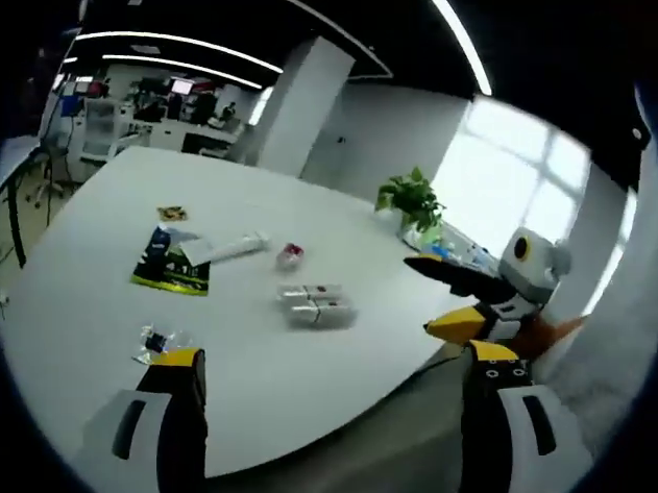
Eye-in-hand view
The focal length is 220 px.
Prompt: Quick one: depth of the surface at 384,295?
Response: Approximately 0.489 meters.

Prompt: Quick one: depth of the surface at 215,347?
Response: Approximately 0.204 meters.

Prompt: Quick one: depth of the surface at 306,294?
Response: Approximately 0.323 meters.

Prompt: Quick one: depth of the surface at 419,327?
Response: Approximately 0.428 meters.

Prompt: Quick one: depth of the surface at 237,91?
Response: Approximately 4.034 meters.

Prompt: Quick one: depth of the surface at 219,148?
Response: Approximately 2.176 meters.

